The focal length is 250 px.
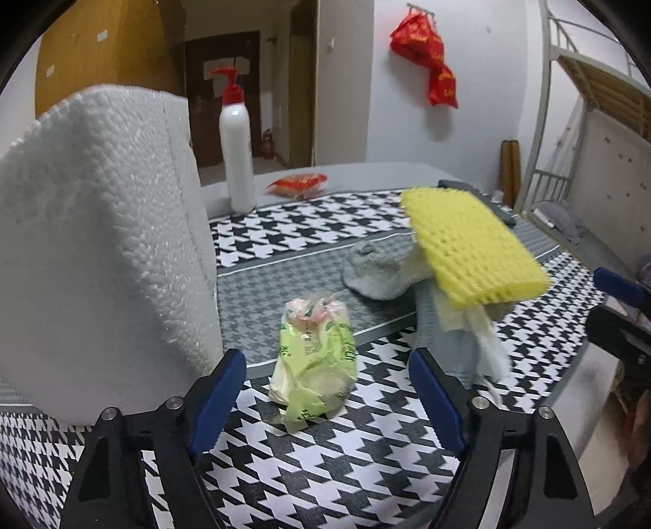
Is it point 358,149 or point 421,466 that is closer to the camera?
point 421,466

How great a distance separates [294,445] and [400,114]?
1.518 meters

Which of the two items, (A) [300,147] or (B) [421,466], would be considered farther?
(A) [300,147]

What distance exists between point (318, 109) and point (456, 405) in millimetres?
2094

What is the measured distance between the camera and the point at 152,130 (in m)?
0.072

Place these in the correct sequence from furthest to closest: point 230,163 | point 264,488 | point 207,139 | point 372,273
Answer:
point 207,139 > point 230,163 > point 372,273 > point 264,488

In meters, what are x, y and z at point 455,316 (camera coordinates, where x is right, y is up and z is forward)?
(0.075, -0.029, 0.130)

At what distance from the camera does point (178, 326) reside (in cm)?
8.4

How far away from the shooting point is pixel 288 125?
2.488 meters

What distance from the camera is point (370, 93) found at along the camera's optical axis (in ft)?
3.620

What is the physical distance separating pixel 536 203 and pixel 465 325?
5.359 feet

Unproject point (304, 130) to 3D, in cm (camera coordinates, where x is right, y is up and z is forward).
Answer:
(-22.9, 145.9, 248.0)

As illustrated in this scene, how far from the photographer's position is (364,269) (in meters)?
0.232

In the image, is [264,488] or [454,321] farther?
[454,321]

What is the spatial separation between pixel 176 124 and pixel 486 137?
2125mm

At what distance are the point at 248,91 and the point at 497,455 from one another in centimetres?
394.3

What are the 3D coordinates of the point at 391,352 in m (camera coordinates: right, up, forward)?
(0.046, -0.060, 0.164)

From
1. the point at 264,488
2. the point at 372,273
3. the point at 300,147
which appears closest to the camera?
the point at 264,488

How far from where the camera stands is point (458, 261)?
119 millimetres

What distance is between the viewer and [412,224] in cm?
15.5

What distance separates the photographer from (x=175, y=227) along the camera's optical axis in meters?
0.100

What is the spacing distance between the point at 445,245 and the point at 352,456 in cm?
12.8

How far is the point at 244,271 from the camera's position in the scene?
230 millimetres
